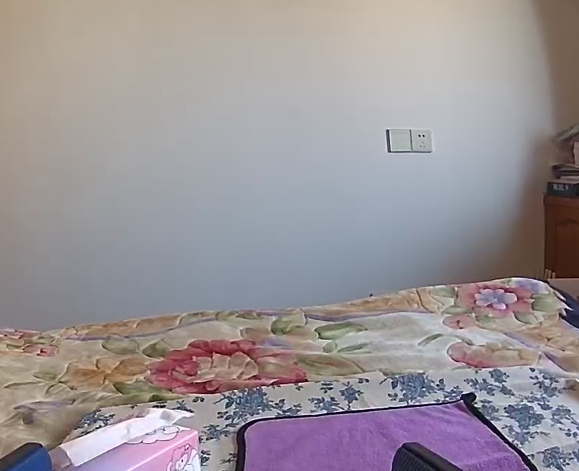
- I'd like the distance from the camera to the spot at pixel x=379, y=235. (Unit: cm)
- 192.0 cm
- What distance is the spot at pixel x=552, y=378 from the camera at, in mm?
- 686 mm
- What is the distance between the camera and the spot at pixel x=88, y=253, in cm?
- 180.4 cm
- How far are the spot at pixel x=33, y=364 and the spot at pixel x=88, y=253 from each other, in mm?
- 1001 mm
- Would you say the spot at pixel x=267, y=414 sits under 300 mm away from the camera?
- no
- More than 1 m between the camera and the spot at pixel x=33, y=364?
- no
